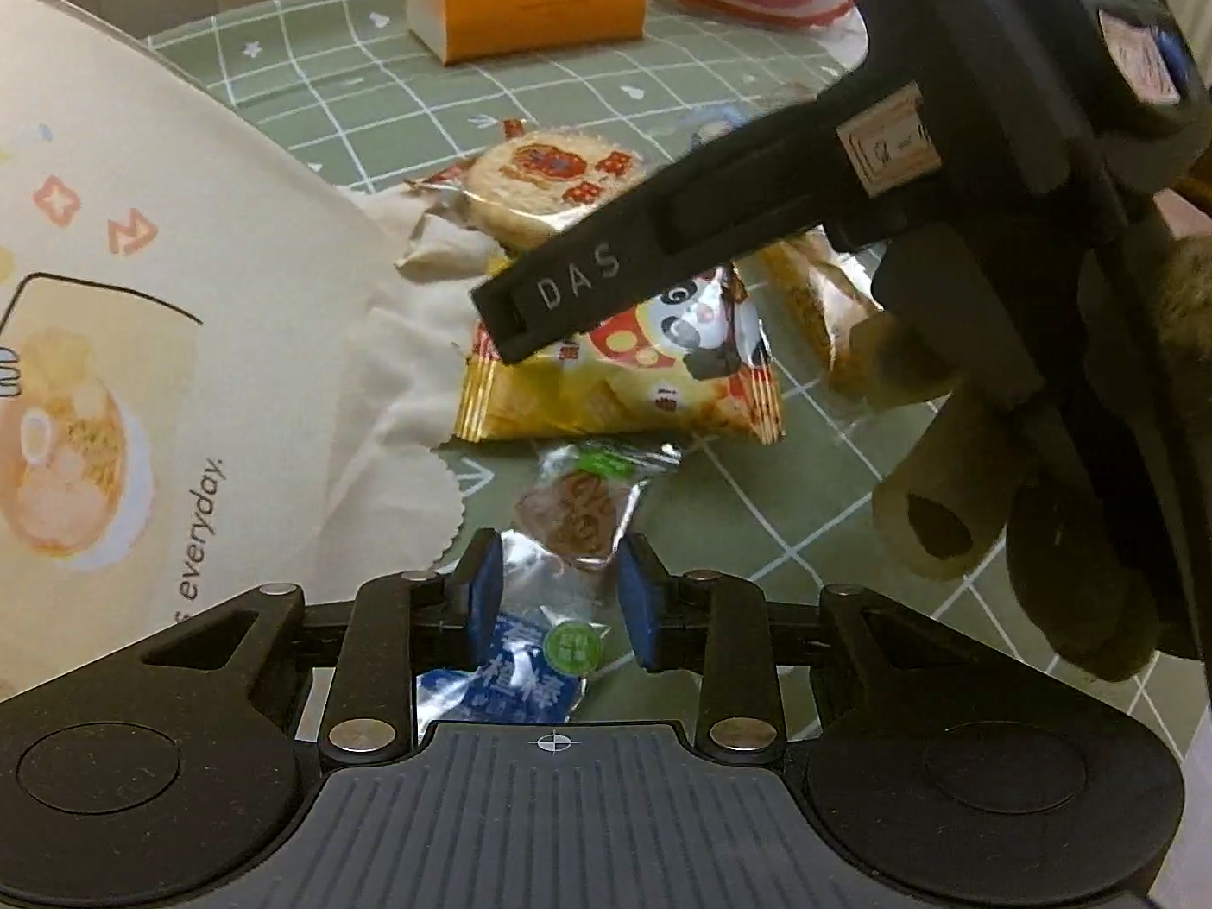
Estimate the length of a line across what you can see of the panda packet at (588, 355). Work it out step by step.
Actual span ≈ 10.1 cm
Edges: (469, 355), (770, 356)
Span in the image = √((770 − 469)² + (356 − 355)²) = 301 px
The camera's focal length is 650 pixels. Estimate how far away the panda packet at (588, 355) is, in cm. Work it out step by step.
Distance from the camera = focal length × actual span / span in the image = 650 × 10.1 / 301 = 21.8 cm
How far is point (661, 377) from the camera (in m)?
0.199
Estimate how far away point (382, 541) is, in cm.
18.0
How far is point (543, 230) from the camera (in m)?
0.250
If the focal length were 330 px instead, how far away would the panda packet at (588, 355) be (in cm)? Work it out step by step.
Distance from the camera = focal length × actual span / span in the image = 330 × 10.1 / 301 = 11.1 cm
